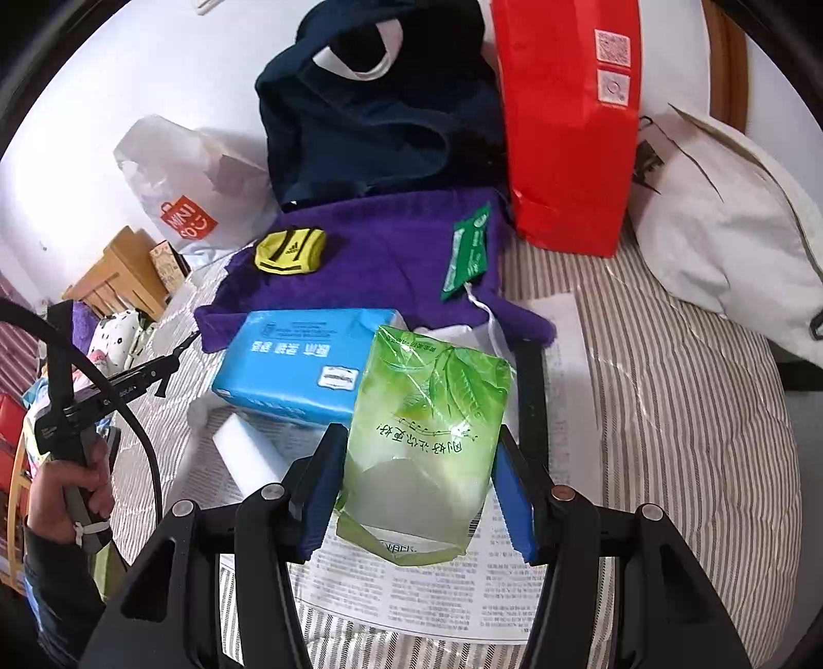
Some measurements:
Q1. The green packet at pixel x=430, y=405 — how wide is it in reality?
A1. 4.9 cm

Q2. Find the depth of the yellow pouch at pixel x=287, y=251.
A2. 38.7 cm

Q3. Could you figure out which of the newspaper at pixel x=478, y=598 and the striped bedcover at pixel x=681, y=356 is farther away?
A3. the striped bedcover

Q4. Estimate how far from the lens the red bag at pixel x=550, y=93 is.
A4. 17.2 cm

